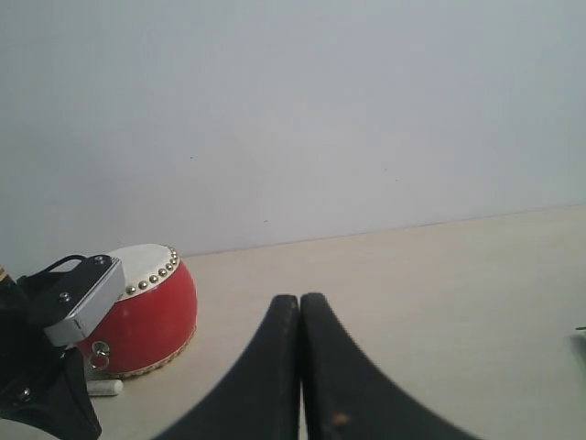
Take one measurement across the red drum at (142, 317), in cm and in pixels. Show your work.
Real span ≈ 14.0 cm
Endpoints: (123, 375), (167, 246)
Apparent span = sqrt((167 - 123)^2 + (375 - 246)^2) = 136 px
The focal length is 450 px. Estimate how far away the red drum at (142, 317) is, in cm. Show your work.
Depth = focal length * real span / apparent span = 450 * 14.0 / 136 = 46.3 cm
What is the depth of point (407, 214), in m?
0.688
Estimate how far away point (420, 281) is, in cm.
56.1
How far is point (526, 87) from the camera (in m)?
0.604
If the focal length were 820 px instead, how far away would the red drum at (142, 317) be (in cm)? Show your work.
Depth = focal length * real span / apparent span = 820 * 14.0 / 136 = 84.4 cm
